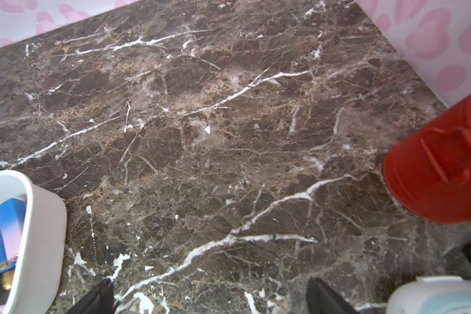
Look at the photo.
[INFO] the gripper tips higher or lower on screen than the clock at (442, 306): higher
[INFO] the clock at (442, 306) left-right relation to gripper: right
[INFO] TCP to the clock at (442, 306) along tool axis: 1.2in
